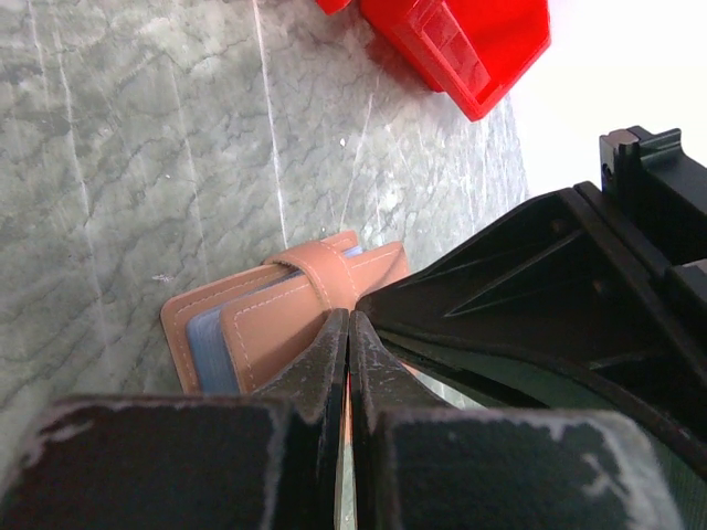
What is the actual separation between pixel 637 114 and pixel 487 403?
0.523 m

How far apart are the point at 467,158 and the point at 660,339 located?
0.298m

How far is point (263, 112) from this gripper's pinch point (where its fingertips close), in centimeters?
8.8

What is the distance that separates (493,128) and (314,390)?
1.386 ft

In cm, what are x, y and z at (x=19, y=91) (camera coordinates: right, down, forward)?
(-7.8, -4.1, 10.0)

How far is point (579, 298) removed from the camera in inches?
4.62

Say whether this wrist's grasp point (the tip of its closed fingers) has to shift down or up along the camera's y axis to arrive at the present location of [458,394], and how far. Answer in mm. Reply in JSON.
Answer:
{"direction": "down", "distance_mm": 71}

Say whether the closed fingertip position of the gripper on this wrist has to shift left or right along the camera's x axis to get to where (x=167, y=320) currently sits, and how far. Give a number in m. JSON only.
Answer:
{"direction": "left", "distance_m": 0.054}

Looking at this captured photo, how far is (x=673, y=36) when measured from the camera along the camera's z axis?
0.451 meters

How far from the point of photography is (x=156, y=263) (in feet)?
0.412

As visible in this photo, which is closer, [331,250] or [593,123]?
[331,250]

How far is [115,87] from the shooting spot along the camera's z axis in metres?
0.119

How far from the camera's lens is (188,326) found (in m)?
0.126

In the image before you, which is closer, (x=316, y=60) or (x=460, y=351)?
(x=460, y=351)

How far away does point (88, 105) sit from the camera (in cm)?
11.3

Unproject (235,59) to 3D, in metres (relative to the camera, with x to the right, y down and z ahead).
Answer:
(-0.042, -0.076, 0.157)

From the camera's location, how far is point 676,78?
467 mm

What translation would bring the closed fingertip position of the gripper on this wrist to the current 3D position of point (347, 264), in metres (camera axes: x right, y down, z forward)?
(-0.003, -0.020, 0.013)

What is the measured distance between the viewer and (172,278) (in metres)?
0.129

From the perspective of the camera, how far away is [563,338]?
110mm

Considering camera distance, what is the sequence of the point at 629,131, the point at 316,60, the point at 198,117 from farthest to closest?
the point at 316,60, the point at 198,117, the point at 629,131

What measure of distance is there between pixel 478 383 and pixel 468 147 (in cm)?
28.8

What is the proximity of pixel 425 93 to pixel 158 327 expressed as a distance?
248mm

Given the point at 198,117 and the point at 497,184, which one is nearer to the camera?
the point at 198,117

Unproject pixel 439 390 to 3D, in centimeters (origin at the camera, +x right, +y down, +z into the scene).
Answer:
(5.7, 8.0, 28.2)

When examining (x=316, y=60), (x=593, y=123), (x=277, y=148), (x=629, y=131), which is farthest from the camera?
(x=593, y=123)

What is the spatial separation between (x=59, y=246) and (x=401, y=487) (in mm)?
108
